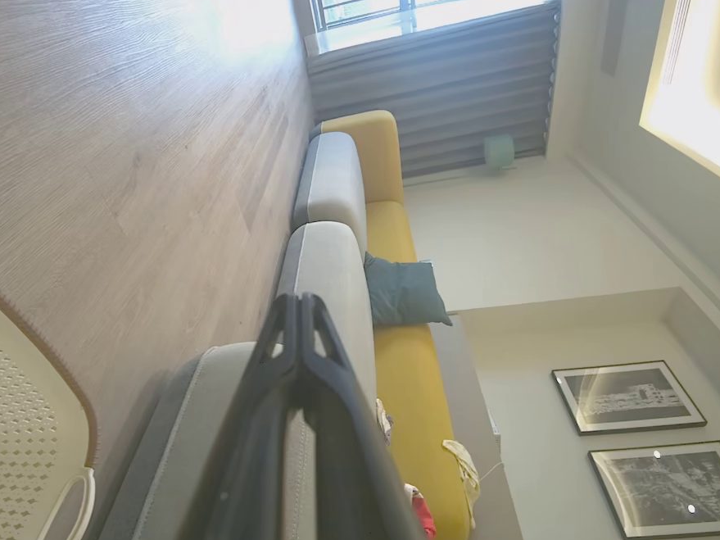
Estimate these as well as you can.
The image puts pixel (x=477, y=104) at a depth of three hundred sixty-five centimetres.
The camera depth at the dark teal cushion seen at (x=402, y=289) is two hundred seventeen centimetres.
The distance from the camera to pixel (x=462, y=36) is three hundred thirty centimetres.
